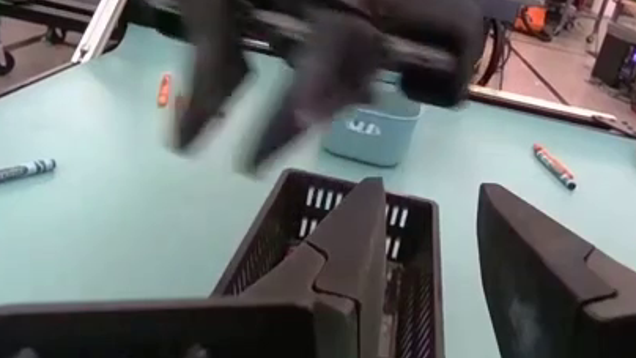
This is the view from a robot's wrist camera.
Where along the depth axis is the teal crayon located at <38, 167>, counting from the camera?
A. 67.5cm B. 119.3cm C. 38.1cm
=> C.
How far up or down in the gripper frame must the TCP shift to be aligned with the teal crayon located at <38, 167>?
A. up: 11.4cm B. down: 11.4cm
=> B.
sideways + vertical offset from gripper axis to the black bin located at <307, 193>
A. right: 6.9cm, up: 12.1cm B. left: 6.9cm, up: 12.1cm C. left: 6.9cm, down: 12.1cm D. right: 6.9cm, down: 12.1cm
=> C.
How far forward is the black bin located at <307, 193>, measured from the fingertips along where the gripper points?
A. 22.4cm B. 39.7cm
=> A.
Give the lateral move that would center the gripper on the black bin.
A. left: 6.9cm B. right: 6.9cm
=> A.
